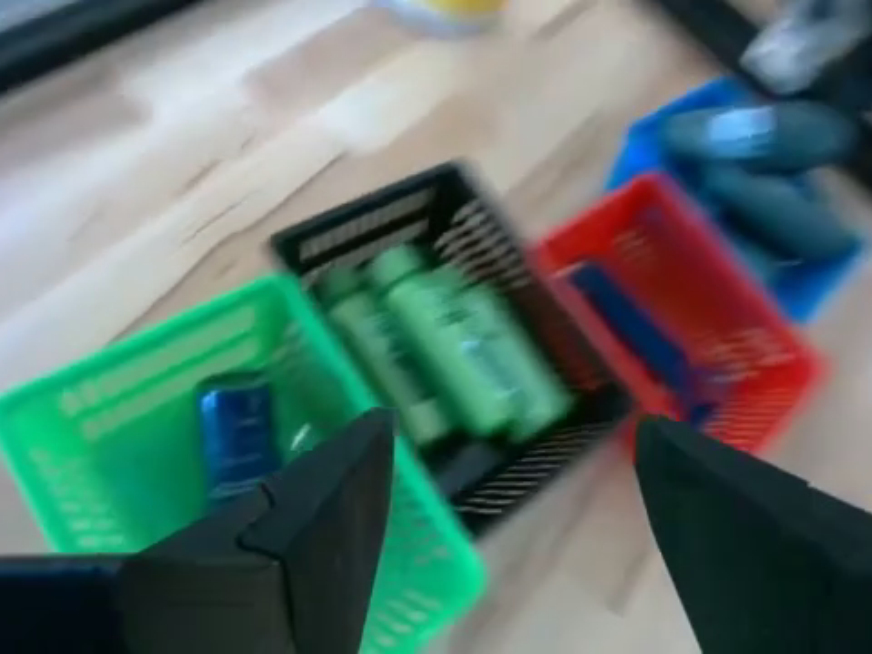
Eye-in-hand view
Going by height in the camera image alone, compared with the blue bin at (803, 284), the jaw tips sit lower.
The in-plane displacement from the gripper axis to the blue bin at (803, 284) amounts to 217mm to the right and 48mm down.
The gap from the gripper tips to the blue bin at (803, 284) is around 360mm.
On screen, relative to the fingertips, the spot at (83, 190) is higher.
